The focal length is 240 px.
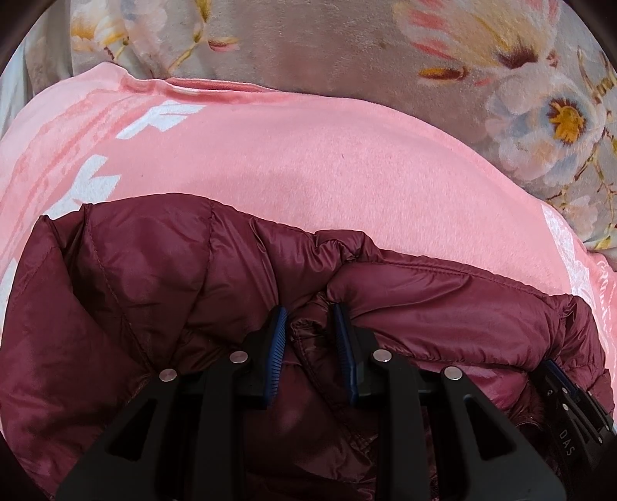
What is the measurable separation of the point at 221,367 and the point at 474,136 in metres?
0.34

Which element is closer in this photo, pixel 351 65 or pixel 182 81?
pixel 351 65

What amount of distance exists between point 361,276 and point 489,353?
0.08 meters

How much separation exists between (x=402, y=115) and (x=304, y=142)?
0.14 m

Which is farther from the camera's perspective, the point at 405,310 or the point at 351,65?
the point at 351,65

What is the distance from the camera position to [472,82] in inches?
6.45

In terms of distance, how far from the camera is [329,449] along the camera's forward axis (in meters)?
0.07

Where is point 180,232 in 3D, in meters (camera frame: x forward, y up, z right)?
(0.096, 0.008, -0.057)

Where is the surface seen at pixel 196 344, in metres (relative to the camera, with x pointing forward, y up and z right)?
(0.092, -0.041, -0.050)

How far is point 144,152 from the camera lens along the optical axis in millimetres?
172

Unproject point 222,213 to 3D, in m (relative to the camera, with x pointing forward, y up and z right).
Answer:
(0.109, 0.018, -0.041)

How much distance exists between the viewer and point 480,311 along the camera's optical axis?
0.324ft

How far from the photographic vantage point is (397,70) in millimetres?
188

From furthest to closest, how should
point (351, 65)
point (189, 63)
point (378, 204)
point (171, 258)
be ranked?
1. point (189, 63)
2. point (351, 65)
3. point (378, 204)
4. point (171, 258)

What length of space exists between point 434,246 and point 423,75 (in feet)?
0.64

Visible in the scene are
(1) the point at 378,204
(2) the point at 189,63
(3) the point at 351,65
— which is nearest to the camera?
(1) the point at 378,204

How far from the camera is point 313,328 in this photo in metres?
0.11

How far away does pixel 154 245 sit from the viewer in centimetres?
9.0

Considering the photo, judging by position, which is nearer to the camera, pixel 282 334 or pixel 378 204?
pixel 282 334

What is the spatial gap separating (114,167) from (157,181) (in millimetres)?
69

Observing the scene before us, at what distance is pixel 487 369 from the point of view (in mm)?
88

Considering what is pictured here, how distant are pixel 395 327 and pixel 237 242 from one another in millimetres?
83

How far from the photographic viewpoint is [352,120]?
20.7 cm
